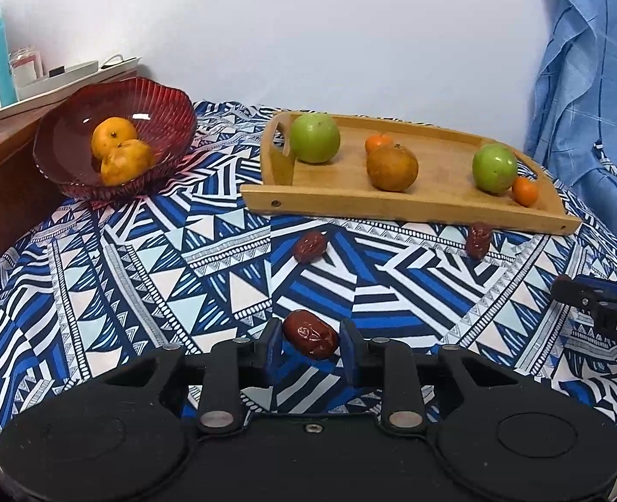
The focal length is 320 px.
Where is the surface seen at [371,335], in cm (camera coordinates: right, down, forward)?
(4.1, 5.5, 20.3)

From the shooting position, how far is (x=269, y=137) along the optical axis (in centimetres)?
33.6

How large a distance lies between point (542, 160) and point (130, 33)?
3.397 ft

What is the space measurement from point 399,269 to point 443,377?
16.5 centimetres

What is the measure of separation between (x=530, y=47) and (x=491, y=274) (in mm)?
687

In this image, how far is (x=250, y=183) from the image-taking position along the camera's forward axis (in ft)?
1.112

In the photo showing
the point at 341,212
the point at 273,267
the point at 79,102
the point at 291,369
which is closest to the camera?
the point at 291,369

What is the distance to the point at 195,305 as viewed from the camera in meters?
0.216

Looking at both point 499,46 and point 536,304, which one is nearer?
point 536,304

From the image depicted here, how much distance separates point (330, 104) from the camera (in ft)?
2.142

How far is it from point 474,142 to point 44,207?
0.660 m

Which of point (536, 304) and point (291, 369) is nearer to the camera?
point (291, 369)

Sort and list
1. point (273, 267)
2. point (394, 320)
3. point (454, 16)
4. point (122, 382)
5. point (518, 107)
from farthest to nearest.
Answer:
point (518, 107), point (454, 16), point (273, 267), point (394, 320), point (122, 382)

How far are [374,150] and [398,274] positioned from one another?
0.427 feet

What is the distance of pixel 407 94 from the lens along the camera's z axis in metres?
0.631

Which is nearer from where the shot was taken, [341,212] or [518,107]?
[341,212]

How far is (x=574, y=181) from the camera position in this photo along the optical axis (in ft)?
1.697

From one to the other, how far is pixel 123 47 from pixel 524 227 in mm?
829

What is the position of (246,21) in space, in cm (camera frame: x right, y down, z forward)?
(-12.9, -47.1, 53.0)

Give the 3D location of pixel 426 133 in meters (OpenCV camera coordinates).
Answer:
(0.191, -0.190, 0.472)

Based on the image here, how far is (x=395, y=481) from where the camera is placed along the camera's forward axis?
44 mm

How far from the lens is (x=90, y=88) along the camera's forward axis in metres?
0.334

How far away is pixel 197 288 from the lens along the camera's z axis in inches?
8.96
